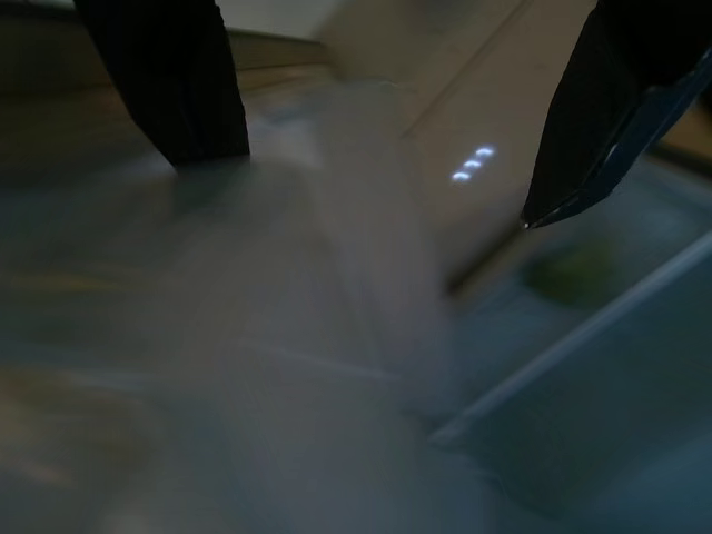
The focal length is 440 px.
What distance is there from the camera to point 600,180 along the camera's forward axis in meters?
0.08

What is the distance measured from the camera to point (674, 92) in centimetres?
6.6

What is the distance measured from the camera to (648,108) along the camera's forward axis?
0.223 ft

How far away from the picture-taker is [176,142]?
83 mm

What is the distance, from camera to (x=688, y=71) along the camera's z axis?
0.06 m

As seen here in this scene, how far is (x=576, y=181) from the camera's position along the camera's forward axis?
86 millimetres
